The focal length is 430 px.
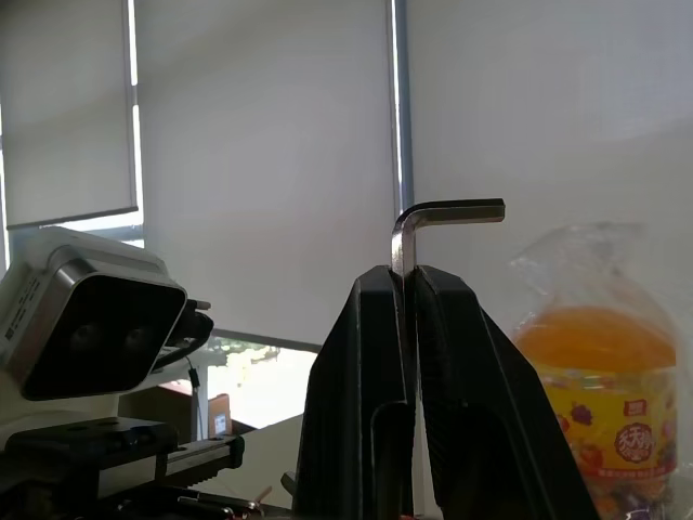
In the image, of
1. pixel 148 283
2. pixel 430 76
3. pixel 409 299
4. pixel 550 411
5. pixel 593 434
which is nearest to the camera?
pixel 550 411

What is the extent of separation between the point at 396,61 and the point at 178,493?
881mm

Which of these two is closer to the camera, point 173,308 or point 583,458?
point 173,308

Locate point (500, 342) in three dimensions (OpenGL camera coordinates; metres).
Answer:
(0.026, -0.014, -0.070)

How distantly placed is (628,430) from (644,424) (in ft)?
0.066

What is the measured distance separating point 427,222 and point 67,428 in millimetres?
127

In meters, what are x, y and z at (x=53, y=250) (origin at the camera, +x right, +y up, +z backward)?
(-0.083, 0.002, -0.122)

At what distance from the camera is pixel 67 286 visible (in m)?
0.116

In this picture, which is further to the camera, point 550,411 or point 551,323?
point 551,323

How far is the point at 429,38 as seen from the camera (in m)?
0.822

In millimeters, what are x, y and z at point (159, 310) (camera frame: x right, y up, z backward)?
(-61, -17, -144)

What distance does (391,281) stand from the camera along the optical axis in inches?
3.44

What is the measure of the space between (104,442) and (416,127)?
0.813m

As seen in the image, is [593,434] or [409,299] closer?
[409,299]

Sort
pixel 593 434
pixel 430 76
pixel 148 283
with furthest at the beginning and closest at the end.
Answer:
pixel 430 76 → pixel 593 434 → pixel 148 283

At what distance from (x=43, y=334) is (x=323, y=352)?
9.1 cm

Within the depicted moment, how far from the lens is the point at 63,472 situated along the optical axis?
11.8 centimetres

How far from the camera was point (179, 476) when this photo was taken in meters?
0.150

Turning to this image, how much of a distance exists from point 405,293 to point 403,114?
83.3 cm

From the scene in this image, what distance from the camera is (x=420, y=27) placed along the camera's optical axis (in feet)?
2.726

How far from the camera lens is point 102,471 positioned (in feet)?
0.408

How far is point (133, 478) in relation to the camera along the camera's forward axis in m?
0.133

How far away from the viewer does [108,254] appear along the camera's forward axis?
133mm
